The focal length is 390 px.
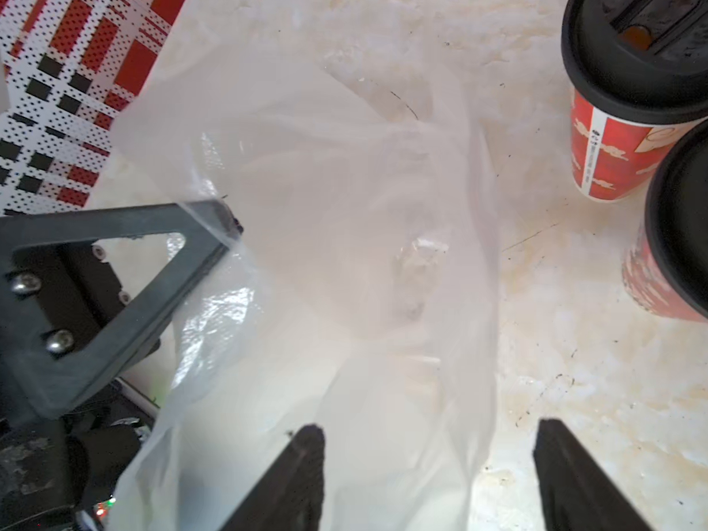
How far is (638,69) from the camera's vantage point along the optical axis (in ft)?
0.451

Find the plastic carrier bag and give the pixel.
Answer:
(349, 184)

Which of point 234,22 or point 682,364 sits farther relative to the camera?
point 234,22

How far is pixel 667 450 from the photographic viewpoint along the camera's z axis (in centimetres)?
25.4

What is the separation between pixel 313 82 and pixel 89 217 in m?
0.342

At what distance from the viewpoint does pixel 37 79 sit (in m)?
0.548

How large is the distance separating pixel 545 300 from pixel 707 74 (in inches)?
8.01

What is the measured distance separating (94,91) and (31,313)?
565mm

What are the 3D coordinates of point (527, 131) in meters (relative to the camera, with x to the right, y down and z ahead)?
(0.162, -0.117, 0.330)

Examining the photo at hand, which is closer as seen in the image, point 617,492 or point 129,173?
point 617,492

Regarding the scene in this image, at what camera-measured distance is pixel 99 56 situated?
586 millimetres

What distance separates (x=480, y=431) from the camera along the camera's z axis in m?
0.315

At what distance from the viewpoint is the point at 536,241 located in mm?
315

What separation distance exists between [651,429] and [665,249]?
7.84 inches

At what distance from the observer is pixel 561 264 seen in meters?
0.303

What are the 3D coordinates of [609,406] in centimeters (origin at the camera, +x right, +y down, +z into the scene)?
(19.7, 10.2, 27.4)

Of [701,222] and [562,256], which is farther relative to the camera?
[562,256]

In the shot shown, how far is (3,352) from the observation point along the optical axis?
15.3 cm
